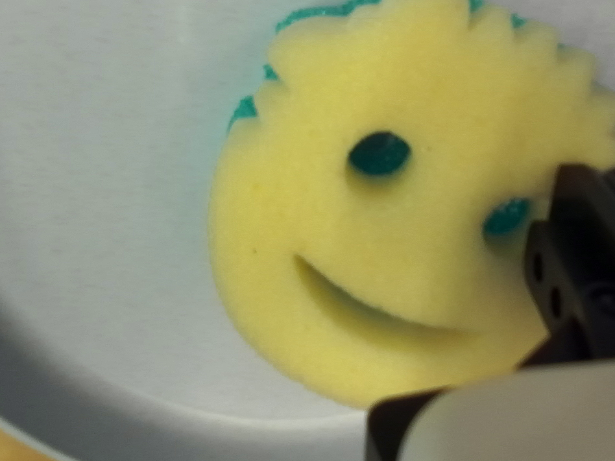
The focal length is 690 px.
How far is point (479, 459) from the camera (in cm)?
7.0
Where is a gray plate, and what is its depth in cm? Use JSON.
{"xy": [18, 24], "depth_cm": 15.7}
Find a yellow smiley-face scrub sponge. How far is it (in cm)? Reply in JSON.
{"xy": [421, 111], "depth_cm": 14.6}
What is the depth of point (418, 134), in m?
0.15
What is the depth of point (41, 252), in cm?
18.4
